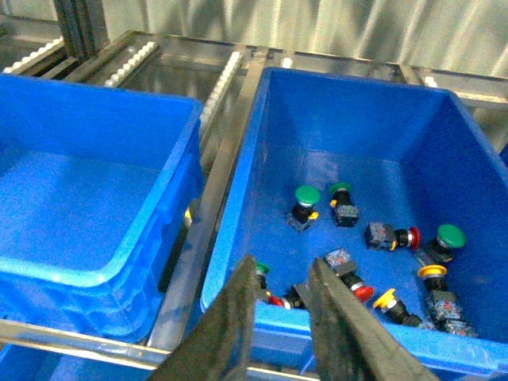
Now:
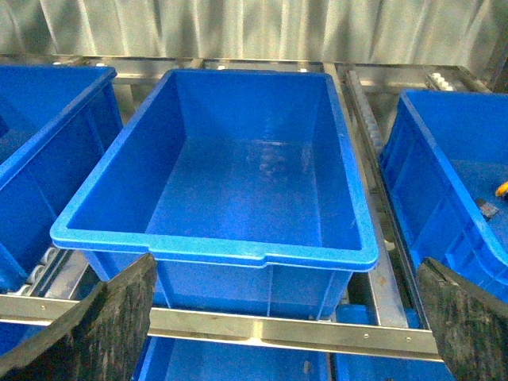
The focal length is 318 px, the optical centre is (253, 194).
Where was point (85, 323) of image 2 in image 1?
on the gripper
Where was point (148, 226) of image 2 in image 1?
hidden
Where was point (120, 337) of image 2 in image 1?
on the gripper
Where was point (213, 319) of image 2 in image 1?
hidden
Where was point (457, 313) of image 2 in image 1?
on the gripper
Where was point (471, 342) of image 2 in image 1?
on the gripper
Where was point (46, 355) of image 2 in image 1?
on the gripper
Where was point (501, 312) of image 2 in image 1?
on the gripper
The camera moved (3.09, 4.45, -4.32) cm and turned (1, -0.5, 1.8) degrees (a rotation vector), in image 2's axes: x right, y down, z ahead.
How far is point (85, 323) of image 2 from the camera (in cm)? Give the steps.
Match in image 1: it moves with the camera, so can't triangulate
Estimated depth ≈ 7.1 cm
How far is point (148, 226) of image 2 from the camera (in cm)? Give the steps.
Match in image 1: hidden, so can't triangulate
Estimated depth ≈ 55.6 cm
